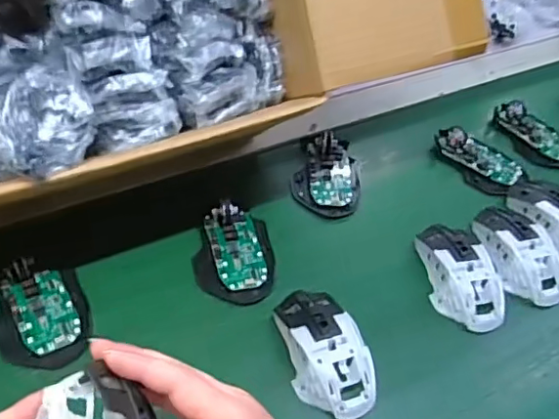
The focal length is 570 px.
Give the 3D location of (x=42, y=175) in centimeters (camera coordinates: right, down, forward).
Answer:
(-16.6, -2.4, 40.2)

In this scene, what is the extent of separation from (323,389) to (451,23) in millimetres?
344

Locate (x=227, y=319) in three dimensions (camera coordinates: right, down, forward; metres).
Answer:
(-0.045, 0.096, 0.490)

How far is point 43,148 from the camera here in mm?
410

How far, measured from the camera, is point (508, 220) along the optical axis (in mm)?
568

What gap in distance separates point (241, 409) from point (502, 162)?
0.468m

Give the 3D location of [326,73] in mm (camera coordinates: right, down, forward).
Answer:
(41, -117, 498)

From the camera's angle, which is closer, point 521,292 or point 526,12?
point 521,292

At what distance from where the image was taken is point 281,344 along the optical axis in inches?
18.92

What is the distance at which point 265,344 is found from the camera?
0.479m

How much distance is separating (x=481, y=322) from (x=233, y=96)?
0.983 feet

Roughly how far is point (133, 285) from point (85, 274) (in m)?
0.044

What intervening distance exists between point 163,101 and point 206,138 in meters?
0.049

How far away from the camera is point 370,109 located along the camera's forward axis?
719mm

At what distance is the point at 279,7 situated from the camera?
0.521m

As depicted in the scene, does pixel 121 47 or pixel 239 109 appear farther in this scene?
pixel 239 109

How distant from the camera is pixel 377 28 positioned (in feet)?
1.682

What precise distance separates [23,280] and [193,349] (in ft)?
0.512

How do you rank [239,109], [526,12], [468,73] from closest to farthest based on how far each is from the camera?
[239,109]
[468,73]
[526,12]

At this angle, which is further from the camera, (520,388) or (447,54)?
(447,54)

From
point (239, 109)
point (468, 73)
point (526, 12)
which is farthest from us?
point (526, 12)

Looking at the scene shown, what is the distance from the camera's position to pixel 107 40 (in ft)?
1.486

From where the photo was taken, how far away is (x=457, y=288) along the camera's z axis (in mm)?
509
